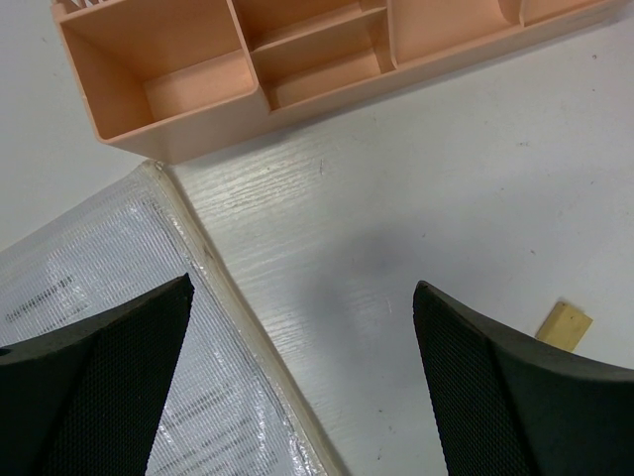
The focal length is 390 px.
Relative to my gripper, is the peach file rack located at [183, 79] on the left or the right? Left.
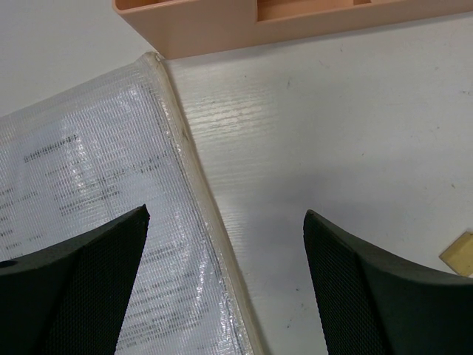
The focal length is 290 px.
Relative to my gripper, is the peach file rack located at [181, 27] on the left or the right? Left.
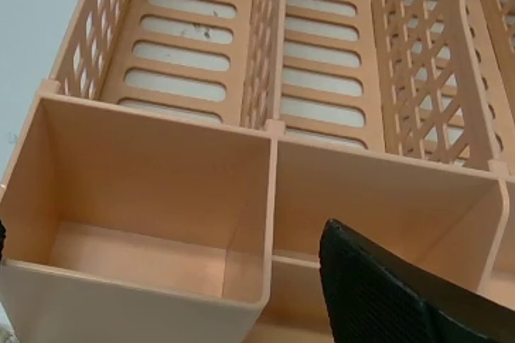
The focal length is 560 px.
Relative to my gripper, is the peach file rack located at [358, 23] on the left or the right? Right.
